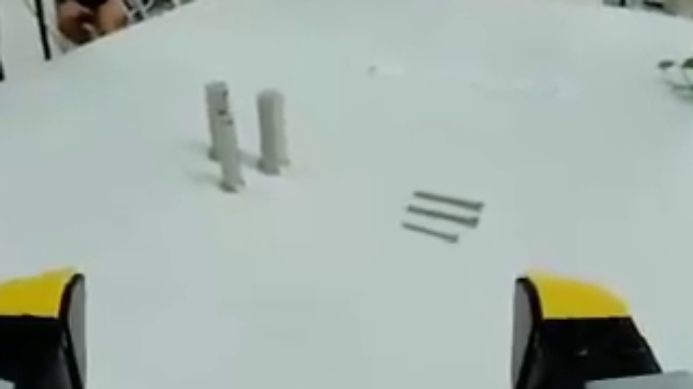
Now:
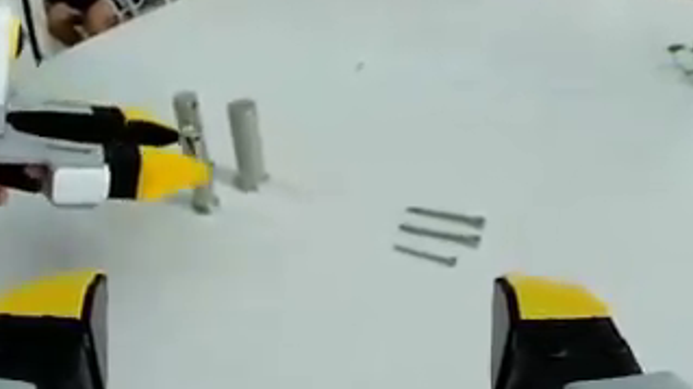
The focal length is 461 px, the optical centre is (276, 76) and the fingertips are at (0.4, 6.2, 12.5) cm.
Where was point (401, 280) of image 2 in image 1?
[408, 258]
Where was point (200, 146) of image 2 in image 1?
[230, 131]
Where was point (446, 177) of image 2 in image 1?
[449, 168]
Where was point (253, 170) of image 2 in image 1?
[276, 156]
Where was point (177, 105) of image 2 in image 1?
[208, 93]
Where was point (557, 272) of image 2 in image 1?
[568, 266]
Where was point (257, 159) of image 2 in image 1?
[280, 146]
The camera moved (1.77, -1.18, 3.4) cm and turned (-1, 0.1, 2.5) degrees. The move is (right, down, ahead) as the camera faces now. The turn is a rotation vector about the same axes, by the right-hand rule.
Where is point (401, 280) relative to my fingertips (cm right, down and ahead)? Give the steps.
Same point in image 1: (408, 258)
Lens distortion: too large to triangulate
Depth ≈ 23.1 cm
Right of the camera ≈ 6.9 cm
Down from the camera ≈ 11.3 cm
From the fingertips = (right, down, depth) − fingertips = (6.9, 11.3, 23.1) − (0.4, 6.2, 12.5) = (6.5, 5.1, 10.6) cm
If I closed now, would that point be between the fingertips? no
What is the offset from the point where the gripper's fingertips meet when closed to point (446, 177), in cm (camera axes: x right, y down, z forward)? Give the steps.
Same point in image 1: (449, 168)
Lens distortion: small
Corrected for the turn = (449, 168) rotated by (1, -0.1, -2.5) degrees = (451, 152)
Shift in y = 152 − 177 = -25 px
Pixels from centre = 152 − 76 = 76 px
Depth = (focal length × move down − pixels from centre × move ahead) ÷ shift = (461 × (-1.18) − 76 × 3.4) ÷ (-25) = (-543.98 − 258.4) ÷ (-25) = -802.38 ÷ (-25) = 32.1 cm
Right of the camera ≈ 12.6 cm
Down from the camera ≈ 7.5 cm
From the fingertips = (right, down, depth) − fingertips = (12.6, 7.5, 32.1) − (0.4, 6.2, 12.5) = (12.2, 1.3, 19.6) cm
If I closed now, would that point be between the fingertips? no
